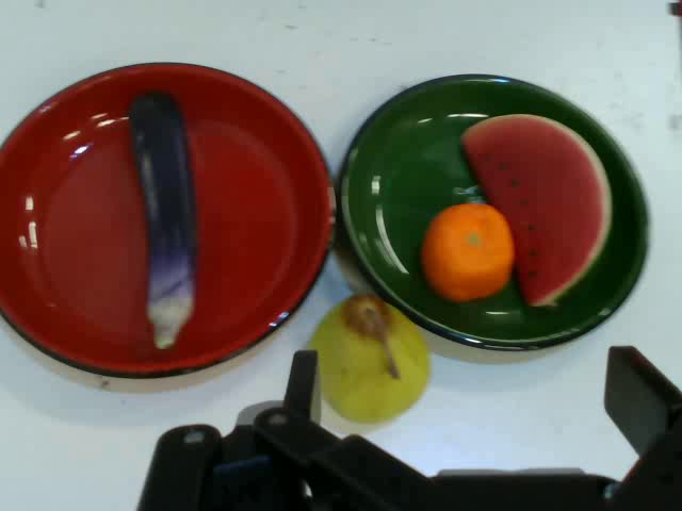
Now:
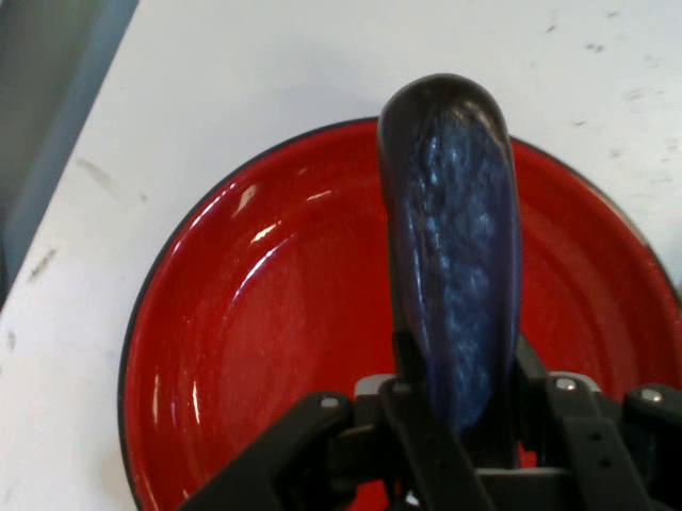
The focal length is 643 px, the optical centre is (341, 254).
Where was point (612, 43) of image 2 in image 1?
[303, 22]
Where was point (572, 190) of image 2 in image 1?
[261, 98]
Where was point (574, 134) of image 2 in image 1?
[279, 76]
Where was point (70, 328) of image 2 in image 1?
out of view
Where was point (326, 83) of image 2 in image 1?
[118, 54]
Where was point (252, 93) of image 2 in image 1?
[67, 63]
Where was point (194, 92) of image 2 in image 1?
[27, 64]
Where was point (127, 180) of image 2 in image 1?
out of view
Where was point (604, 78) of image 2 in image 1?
[298, 43]
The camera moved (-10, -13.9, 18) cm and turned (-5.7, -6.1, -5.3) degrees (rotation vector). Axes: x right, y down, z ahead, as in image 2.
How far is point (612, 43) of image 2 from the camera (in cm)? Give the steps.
In image 1: (303, 22)
Lens distortion: small
Without the rotation = (303, 22) rotated by (5.7, 6.1, 5.3) degrees = (397, -53)
Disparity in x = 397 - 612 = -215 px
Pixels from centre = 397 - 341 = 56 px
Depth = (focal length * move right - pixels from centre * move ahead) / disparity = (643 * (-10) - 56 * 18) / (-215) = (-6430 - 1008) / (-215) = -7438 / (-215) = 34.6 cm
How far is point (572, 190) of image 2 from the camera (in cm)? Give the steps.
In image 1: (261, 98)
Lens distortion: small
Without the rotation = (261, 98) rotated by (5.7, 6.1, 5.3) degrees = (347, 26)
Disparity in x = 347 - 572 = -225 px
Pixels from centre = 347 - 341 = 6 px
Depth = (focal length * move right - pixels from centre * move ahead) / disparity = (643 * (-10) - 6 * 18) / (-225) = (-6430 - 108) / (-225) = -6538 / (-225) = 29.1 cm
